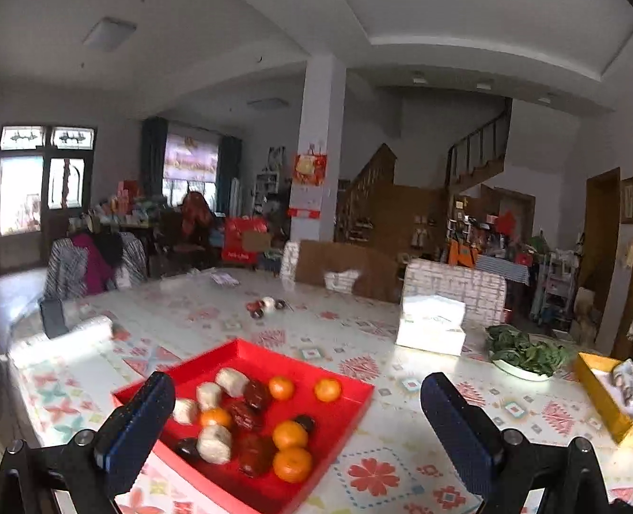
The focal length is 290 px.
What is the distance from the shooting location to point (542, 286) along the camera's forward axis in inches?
120.61

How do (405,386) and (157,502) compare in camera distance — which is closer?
(157,502)

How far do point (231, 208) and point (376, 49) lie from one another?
5152 millimetres

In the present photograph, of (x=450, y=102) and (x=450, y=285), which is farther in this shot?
(x=450, y=102)

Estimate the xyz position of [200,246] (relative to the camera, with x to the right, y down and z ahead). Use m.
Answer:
(-1.480, -0.159, 3.551)

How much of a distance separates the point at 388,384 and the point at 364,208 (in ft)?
13.22

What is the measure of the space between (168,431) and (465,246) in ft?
9.31

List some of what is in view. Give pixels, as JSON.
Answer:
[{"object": "red tray", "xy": [338, 424]}]

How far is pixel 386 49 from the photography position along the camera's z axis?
2.38 metres

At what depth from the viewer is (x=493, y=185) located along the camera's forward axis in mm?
4132

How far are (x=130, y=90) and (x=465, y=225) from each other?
5.57 meters

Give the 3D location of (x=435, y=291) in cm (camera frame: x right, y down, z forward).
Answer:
(44.2, 12.0, 100.8)

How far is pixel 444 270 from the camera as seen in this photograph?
100.7 centimetres

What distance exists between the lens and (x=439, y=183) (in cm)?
464.6

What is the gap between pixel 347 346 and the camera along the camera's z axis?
0.53 meters

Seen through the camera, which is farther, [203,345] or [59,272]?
[59,272]

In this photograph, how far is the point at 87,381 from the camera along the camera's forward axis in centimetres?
28.8

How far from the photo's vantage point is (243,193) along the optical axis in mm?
6762
